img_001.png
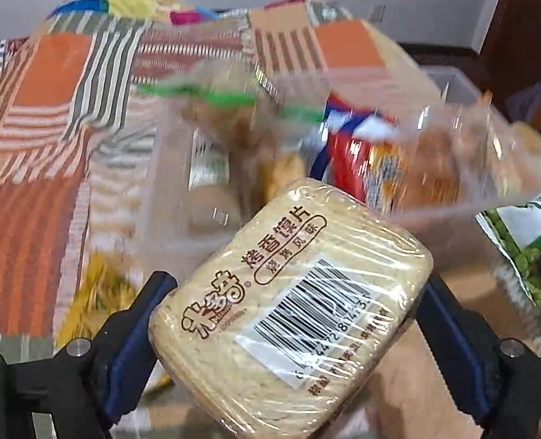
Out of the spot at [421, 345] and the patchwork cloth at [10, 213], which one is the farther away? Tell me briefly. Probably the patchwork cloth at [10, 213].
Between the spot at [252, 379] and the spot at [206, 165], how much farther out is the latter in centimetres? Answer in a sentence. The gap is 13.5 cm.
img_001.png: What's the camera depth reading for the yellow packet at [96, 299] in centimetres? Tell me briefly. Close to 18.6 cm.
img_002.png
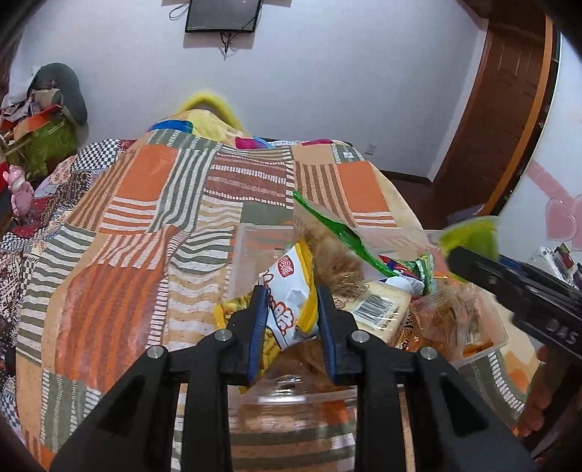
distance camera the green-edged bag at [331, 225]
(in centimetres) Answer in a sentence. I'd say 13.6 cm.
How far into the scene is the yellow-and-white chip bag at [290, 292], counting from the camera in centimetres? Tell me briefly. 12.3 cm.
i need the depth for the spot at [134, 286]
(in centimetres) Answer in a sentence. It's 23.5 cm away.
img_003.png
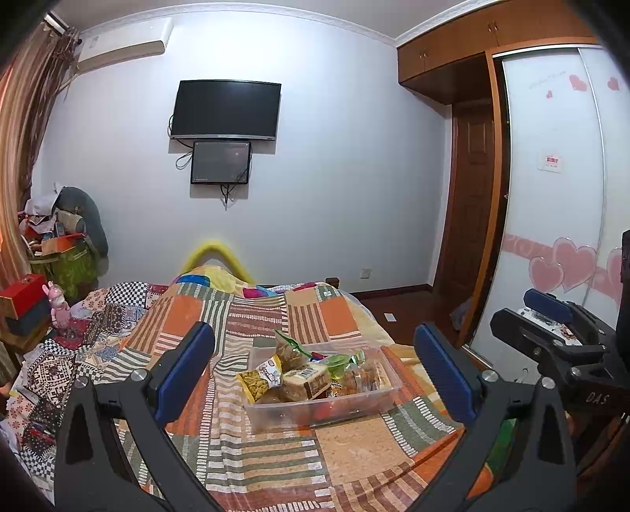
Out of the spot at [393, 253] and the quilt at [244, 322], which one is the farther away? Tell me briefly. The spot at [393, 253], I'd say.
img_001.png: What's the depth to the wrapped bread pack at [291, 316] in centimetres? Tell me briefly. Depth: 8.8 cm.
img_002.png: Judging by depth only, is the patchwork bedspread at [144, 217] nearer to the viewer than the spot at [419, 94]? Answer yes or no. Yes
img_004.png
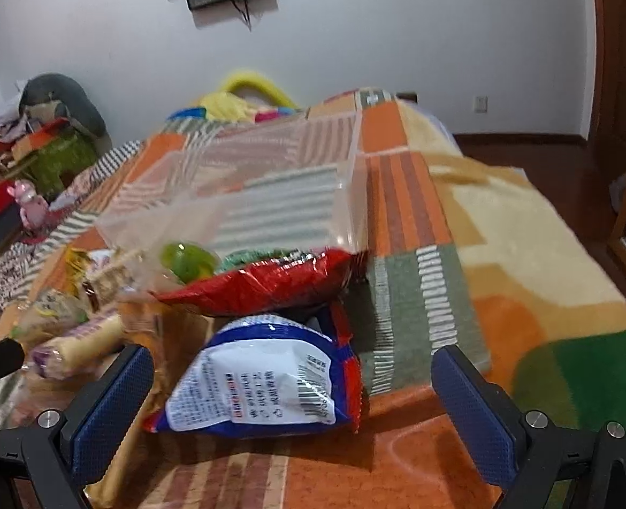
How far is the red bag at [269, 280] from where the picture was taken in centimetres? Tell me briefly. 16.3 cm.
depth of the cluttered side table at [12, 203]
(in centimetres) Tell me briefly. Estimated at 83.6 cm.
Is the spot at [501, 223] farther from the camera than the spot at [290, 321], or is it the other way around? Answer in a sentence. I'd go with the spot at [501, 223].
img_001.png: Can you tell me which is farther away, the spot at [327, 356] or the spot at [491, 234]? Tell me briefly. The spot at [491, 234], by depth.
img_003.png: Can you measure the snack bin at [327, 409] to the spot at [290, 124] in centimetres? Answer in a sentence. They're about 170.1 cm apart.
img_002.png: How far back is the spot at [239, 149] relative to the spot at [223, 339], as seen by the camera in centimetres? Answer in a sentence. That's about 54.2 cm.
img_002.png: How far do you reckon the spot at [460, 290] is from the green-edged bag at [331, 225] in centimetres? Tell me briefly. About 13.6 cm, straight-line.
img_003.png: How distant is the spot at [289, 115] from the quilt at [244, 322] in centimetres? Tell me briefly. About 145.5 cm.
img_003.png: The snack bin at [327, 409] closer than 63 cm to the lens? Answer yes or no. Yes
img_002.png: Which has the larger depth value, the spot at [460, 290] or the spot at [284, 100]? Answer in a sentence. The spot at [284, 100] lies farther out.
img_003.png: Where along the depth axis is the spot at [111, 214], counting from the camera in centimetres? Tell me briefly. Roughly 125.6 cm.
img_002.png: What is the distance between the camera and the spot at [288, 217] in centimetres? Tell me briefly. 45.0 cm or so.
